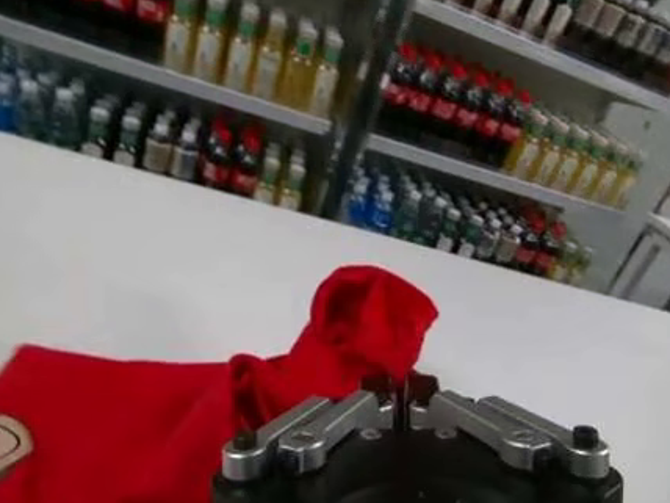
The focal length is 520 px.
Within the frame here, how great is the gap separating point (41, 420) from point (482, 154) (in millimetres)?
1370

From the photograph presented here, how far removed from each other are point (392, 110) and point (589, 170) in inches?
25.03

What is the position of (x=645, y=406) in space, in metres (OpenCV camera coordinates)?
(0.314, 0.156, 0.497)

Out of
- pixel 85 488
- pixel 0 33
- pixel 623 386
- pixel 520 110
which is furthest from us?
pixel 520 110

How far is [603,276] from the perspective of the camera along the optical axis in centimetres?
161.9

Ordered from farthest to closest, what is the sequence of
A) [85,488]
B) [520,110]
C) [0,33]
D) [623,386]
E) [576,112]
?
[576,112], [520,110], [0,33], [623,386], [85,488]

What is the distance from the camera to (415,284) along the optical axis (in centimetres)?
56.4

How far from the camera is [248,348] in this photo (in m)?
0.393

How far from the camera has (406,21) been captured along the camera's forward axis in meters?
1.170

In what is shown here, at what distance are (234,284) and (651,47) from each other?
4.790ft

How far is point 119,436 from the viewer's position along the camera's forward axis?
287mm

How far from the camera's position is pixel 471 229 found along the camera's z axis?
1.526 metres

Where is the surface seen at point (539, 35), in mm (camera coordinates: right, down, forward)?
(546, -574, 1344)

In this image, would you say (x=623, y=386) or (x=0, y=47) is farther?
(x=0, y=47)

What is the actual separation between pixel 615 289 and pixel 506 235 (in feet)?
1.197

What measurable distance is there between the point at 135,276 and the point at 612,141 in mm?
1516

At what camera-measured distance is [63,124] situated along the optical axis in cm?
128.0

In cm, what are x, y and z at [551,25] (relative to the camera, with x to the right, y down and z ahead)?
(57.2, -59.2, 132.5)

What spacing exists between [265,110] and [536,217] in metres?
0.931

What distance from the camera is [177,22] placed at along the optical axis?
121.8 cm

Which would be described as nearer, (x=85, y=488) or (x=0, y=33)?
(x=85, y=488)

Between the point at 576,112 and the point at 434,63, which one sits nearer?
the point at 434,63

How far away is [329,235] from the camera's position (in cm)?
59.4
